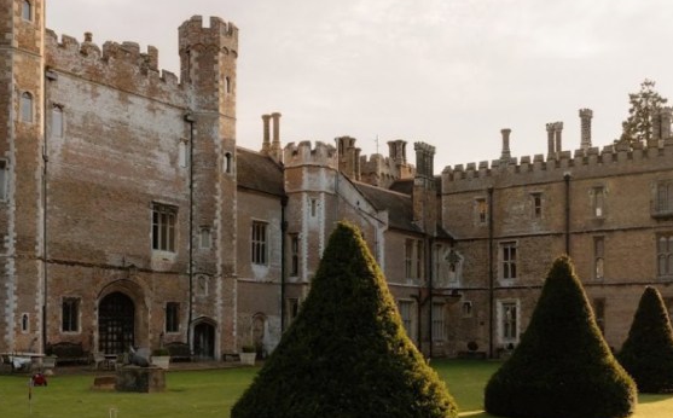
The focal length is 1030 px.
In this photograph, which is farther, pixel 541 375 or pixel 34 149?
pixel 34 149

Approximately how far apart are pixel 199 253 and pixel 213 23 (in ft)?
30.0

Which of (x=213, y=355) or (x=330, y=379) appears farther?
(x=213, y=355)

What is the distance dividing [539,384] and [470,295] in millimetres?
33161

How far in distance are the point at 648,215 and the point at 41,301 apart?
2745cm

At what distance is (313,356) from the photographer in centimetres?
1228

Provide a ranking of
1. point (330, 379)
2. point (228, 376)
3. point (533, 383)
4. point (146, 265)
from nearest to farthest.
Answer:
point (330, 379) < point (533, 383) < point (228, 376) < point (146, 265)

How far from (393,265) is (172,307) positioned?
40.9 ft

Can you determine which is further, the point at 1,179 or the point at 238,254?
the point at 238,254

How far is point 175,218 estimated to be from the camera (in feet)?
129

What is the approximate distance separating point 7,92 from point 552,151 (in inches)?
1084

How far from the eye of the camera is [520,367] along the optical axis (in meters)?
19.4

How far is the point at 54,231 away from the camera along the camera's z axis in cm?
3389

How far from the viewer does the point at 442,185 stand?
5327 cm

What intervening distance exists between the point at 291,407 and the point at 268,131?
39946 millimetres

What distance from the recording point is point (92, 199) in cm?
3550

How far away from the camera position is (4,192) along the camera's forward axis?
32.2 metres

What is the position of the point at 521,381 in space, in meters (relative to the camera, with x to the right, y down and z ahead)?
(3.37, 3.14, 19.16)

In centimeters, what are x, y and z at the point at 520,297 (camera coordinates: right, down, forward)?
(884, 426, 5035)

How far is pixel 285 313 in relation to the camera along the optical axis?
4430 cm

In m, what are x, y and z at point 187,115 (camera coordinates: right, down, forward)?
(-5.82, -3.66, 39.97)

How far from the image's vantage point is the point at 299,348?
12.4 metres

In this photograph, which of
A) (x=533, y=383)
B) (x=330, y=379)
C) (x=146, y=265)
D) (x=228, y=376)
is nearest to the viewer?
(x=330, y=379)
